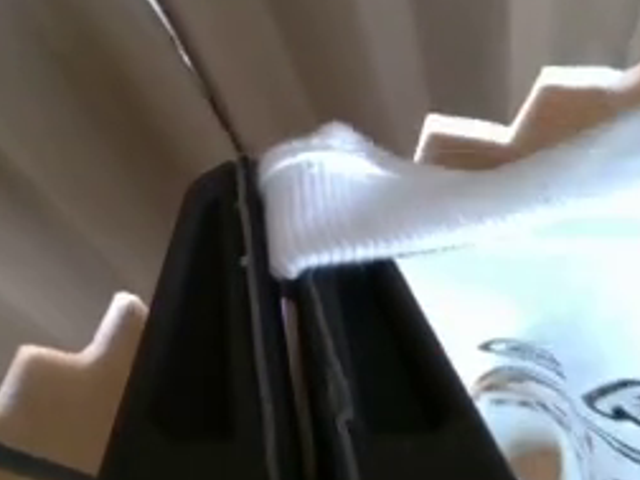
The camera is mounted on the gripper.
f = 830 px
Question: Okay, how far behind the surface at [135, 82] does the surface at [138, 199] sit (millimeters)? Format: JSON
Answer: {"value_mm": 179}

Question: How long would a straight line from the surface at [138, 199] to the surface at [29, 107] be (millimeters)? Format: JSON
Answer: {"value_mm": 251}

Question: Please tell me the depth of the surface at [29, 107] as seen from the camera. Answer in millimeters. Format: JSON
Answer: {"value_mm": 828}

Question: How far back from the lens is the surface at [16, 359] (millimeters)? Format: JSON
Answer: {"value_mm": 1245}

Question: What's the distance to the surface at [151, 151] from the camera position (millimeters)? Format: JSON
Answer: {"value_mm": 990}

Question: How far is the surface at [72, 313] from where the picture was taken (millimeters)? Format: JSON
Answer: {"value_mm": 1215}

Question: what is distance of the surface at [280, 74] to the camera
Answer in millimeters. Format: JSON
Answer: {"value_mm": 989}

